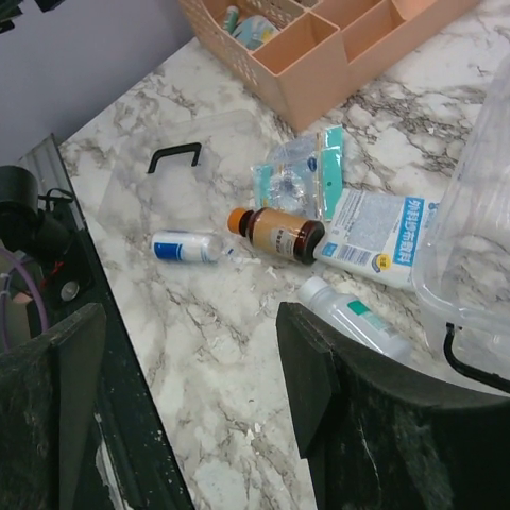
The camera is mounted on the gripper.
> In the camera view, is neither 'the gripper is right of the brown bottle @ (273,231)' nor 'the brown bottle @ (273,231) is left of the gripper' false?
no
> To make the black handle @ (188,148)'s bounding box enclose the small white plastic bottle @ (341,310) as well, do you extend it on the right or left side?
right
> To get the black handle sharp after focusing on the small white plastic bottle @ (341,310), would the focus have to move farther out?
yes
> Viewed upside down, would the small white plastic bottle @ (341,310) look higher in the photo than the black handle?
yes
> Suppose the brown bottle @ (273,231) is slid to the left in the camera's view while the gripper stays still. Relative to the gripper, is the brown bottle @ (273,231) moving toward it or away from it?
toward it
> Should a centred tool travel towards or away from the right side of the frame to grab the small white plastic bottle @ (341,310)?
towards
